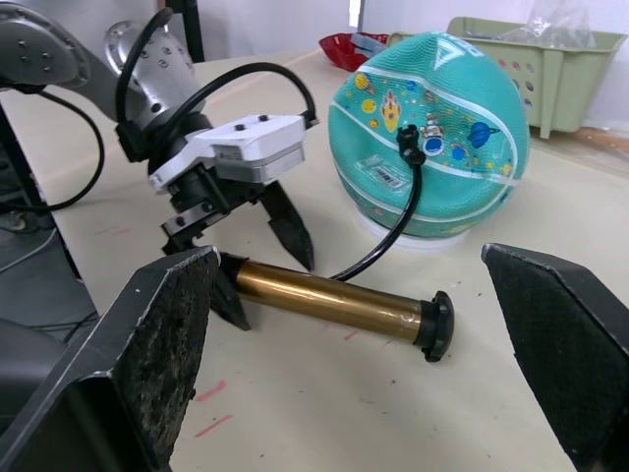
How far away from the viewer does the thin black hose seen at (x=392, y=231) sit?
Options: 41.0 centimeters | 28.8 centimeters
28.8 centimeters
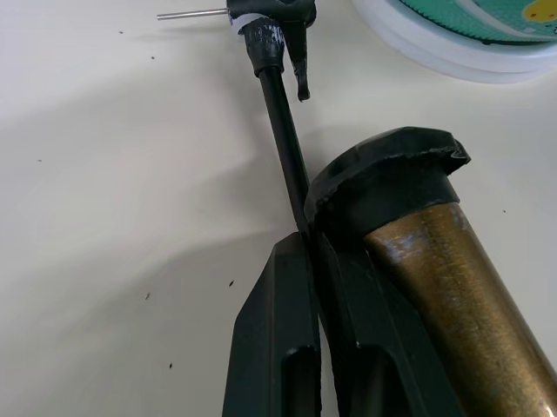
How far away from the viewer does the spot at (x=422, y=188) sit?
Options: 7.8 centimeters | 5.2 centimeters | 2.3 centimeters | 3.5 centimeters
7.8 centimeters
